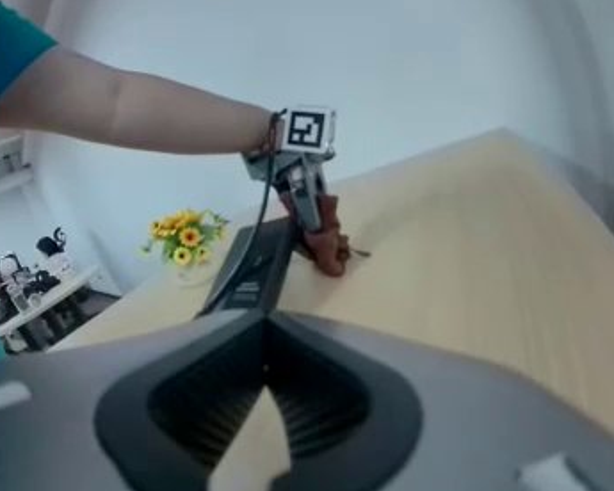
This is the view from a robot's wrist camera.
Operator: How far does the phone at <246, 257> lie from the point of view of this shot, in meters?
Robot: 0.39 meters
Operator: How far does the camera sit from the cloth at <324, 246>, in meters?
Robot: 0.42 meters
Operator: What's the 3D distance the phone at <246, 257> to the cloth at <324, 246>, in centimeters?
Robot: 12 centimeters
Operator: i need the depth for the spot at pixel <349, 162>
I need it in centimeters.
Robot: 85 centimeters
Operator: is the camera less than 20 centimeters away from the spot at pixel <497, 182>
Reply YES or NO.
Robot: NO
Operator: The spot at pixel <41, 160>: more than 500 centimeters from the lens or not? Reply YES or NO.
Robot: NO
